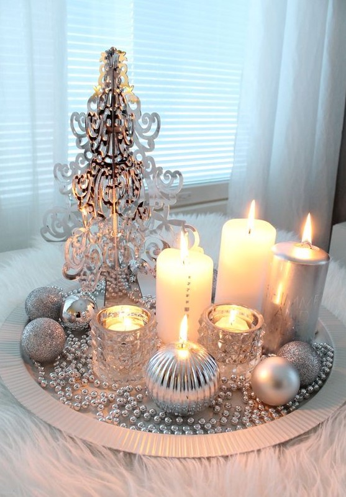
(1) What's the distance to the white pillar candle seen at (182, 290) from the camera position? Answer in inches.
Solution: 30.9 in
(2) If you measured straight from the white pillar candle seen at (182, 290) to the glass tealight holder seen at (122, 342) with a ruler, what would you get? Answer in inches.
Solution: 4.0 in
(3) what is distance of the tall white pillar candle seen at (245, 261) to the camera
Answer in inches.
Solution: 32.1 in
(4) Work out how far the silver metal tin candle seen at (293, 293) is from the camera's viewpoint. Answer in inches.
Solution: 30.4 in
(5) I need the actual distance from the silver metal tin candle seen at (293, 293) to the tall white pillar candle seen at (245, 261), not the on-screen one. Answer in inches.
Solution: 2.9 in
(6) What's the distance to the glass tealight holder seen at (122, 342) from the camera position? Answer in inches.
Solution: 28.5 in
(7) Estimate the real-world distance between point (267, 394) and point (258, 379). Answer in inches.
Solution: 0.7 in
